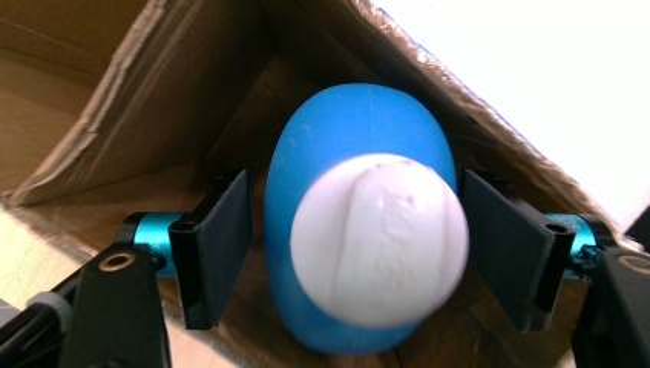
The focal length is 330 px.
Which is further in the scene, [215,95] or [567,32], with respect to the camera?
[567,32]

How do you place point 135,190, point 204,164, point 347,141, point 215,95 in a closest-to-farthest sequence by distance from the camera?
point 347,141 → point 135,190 → point 215,95 → point 204,164

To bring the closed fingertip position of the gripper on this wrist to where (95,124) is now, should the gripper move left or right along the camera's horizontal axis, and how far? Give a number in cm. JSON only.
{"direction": "left", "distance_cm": 6.9}

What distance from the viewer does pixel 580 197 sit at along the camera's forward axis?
0.248 feet

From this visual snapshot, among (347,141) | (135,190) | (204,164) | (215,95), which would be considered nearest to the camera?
(347,141)

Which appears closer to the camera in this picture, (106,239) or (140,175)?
(106,239)

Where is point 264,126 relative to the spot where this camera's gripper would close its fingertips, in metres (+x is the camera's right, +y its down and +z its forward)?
(-0.055, -0.050, 0.134)

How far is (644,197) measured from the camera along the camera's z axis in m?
0.262

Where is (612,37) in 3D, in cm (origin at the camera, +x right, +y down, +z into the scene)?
(21.2, -10.8, 24.4)

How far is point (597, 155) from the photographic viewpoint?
0.842 feet

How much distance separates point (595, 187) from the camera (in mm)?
260

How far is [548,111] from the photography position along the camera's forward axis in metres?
0.251

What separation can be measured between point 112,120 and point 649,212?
0.364 meters

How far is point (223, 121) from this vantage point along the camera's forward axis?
23.1 cm

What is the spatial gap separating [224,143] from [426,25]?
171 millimetres

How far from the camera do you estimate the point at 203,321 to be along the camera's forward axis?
0.242ft

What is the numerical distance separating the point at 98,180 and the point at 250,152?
0.140m

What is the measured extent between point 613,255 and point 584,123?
0.800 feet

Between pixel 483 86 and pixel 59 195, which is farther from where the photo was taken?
pixel 483 86

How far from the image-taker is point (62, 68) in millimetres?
195

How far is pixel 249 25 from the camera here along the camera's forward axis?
15.6 centimetres

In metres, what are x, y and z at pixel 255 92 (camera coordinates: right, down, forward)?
(-0.051, -0.067, 0.243)

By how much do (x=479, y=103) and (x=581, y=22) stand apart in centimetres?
23.8

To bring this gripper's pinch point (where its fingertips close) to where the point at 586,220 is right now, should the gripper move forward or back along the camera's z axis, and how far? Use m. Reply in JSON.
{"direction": "back", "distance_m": 0.038}

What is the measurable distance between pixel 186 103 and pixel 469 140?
0.116m

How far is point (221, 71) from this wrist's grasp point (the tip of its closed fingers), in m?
0.098

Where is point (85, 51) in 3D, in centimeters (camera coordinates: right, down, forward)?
(-15.0, -8.3, 20.6)
